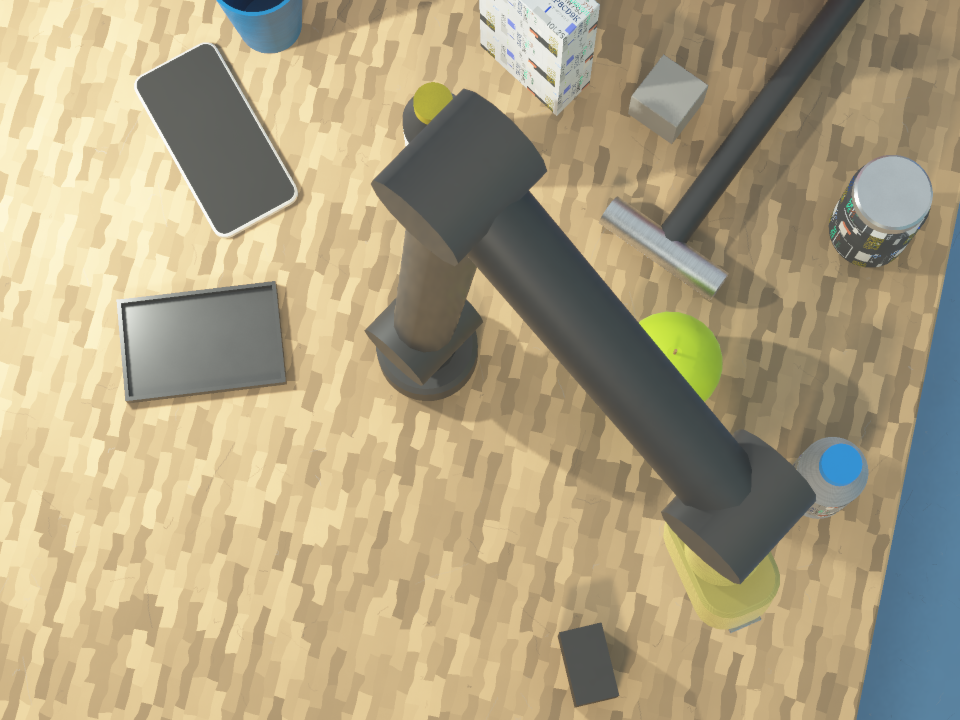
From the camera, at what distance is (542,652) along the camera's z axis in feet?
5.10

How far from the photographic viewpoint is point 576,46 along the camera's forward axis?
1521 mm

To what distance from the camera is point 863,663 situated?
1551 millimetres

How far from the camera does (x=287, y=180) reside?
1.63 metres

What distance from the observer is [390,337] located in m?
1.48

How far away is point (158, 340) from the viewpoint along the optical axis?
1.61 metres

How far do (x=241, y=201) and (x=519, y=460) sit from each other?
31.1 cm

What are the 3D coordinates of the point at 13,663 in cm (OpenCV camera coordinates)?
(-36.6, 23.8, 155.7)

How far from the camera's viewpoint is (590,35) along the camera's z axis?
1529mm

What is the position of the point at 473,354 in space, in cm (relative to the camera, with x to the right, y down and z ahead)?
(-0.5, -0.4, 157.0)

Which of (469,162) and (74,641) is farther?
(74,641)

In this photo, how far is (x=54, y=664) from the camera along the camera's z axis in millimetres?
1557

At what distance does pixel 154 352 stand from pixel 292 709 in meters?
0.31

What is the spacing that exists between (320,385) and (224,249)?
139 millimetres

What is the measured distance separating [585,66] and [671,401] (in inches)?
22.31

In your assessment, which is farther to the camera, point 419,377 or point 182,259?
point 182,259

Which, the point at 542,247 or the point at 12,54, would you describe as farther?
the point at 12,54

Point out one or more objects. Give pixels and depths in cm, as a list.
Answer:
- tray (201, 342): 160.5 cm
- cube (667, 99): 160.0 cm
